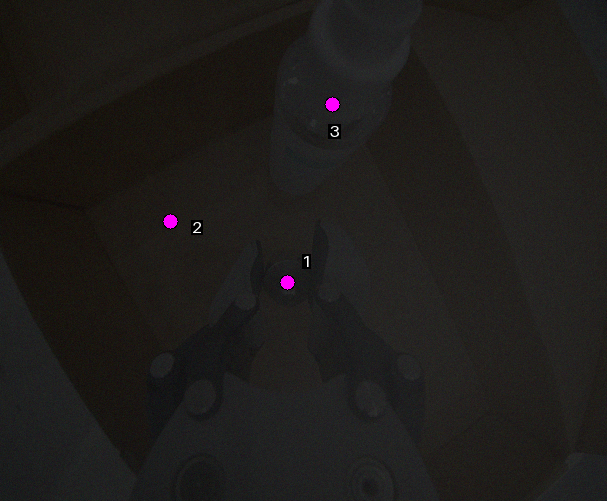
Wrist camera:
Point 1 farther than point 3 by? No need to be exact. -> 4 cm.
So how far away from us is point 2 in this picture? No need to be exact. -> 16 cm.
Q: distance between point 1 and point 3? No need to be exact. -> 7 cm.
